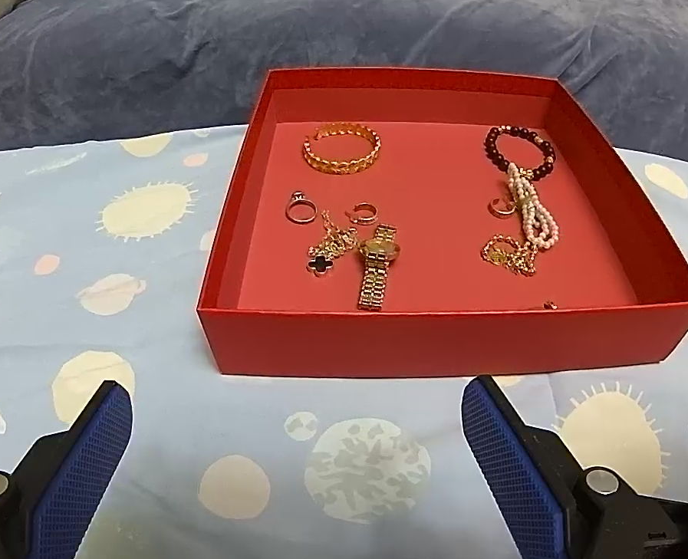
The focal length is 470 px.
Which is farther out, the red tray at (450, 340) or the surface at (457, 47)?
The surface at (457, 47).
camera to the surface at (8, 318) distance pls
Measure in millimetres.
230mm.
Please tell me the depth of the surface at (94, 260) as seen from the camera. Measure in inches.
10.4in.
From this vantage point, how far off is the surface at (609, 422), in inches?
7.8in.
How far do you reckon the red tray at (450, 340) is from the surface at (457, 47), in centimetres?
64.6cm.
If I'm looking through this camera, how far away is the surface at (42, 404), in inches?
7.8in.
